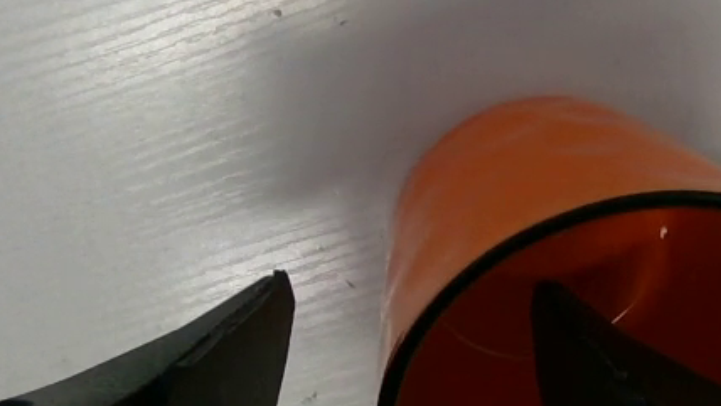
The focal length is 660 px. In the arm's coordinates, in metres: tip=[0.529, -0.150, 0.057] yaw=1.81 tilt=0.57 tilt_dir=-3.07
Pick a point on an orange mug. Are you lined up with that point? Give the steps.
Orange mug: pixel (551, 187)
Going straight down, the gripper lands at: (403, 249)
Gap right in the picture: about 0.022 m
Gap up in the picture: about 0.034 m
Picture right, in the arm's axes = (cos(yaw), sin(yaw)) = (cos(1.81), sin(1.81)) = (-0.237, 0.972)
Picture up, in the arm's axes = (-sin(yaw), cos(yaw)) = (-0.972, -0.237)
Move = gap right * picture right + gap up * picture up = 0.022 * (-0.237, 0.972) + 0.034 * (-0.972, -0.237) = (-0.038, 0.013) m
New position = tip + move = (0.529, -0.150) + (-0.038, 0.013) = (0.491, -0.137) m
Distance to move = sqrt((-0.038)^2 + 0.013^2) = 0.040 m
Lined up (within 0.02 m)? 0.040 >= 0.02, so no
